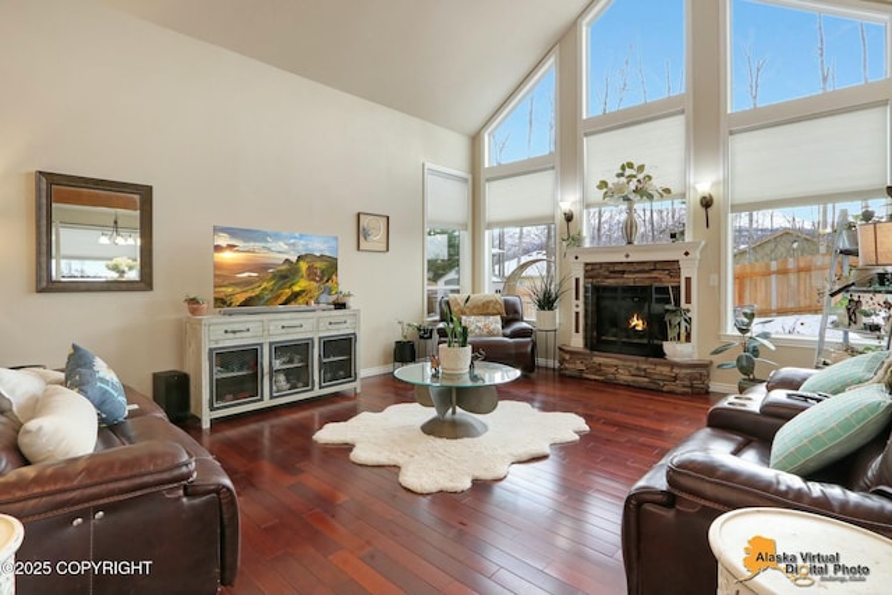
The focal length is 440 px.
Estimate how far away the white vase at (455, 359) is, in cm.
353.1
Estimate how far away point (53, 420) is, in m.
1.517
